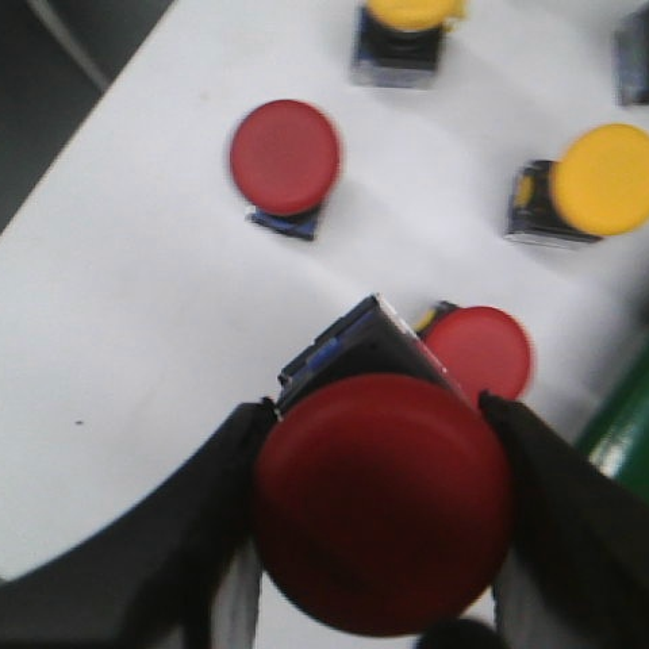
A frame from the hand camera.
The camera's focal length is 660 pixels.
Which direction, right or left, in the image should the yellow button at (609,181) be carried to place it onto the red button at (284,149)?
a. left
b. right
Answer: a
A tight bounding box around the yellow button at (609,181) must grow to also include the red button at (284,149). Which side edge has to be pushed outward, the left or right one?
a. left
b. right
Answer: a
